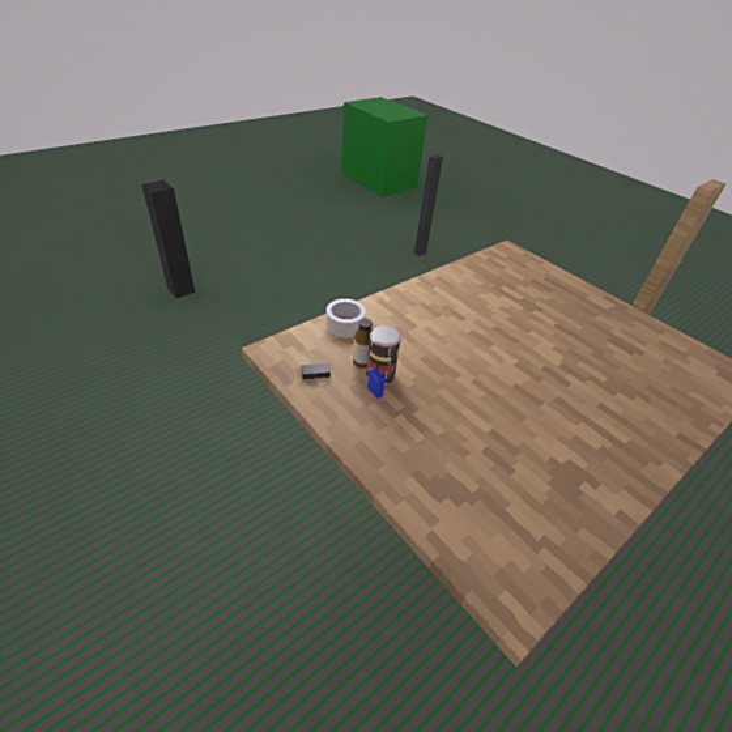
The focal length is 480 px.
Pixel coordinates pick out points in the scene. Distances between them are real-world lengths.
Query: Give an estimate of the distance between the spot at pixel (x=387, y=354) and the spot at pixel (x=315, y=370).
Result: ~6.8 inches
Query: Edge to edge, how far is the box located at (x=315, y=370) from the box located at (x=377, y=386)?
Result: ~3.4 inches
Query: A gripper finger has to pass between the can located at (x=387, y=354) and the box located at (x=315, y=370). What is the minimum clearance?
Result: ~3.2 inches
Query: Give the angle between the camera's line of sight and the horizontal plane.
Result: ~43°
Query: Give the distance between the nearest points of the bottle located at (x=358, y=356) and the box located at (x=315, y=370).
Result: ~2.3 inches
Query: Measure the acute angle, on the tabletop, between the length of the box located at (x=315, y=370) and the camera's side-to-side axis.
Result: ~11°
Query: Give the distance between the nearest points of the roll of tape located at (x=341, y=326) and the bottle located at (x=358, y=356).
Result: ~2.8 inches
